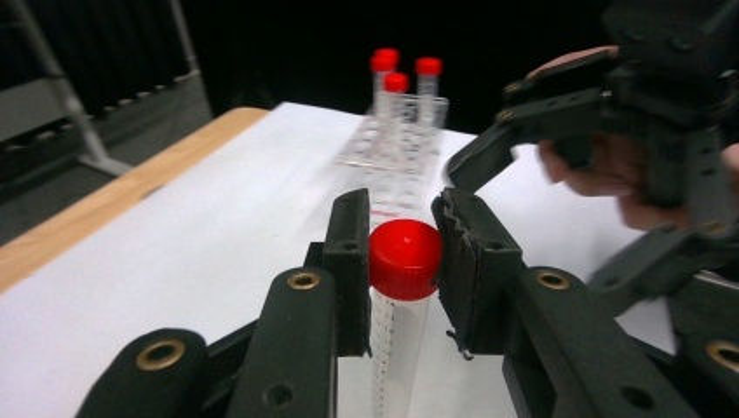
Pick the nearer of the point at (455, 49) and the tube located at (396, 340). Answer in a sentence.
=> In this photo, of the point at (455, 49) and the tube located at (396, 340), the one closer to the camera is the tube located at (396, 340).
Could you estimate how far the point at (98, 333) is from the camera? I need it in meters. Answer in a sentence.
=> The point at (98, 333) appears at a camera distance of 0.283 m.
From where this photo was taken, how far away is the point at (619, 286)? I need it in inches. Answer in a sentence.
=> The estimated depth of the point at (619, 286) from the camera is 5.0 in.
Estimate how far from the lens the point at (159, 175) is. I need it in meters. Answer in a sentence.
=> From where the picture was taken, the point at (159, 175) is about 0.489 m away.
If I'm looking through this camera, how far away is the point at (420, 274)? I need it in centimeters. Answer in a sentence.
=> Looking through the camera, the point at (420, 274) is about 8.9 cm away.
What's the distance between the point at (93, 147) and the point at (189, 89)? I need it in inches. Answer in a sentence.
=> Going straight from the point at (93, 147) to the point at (189, 89) covers 35.7 in.
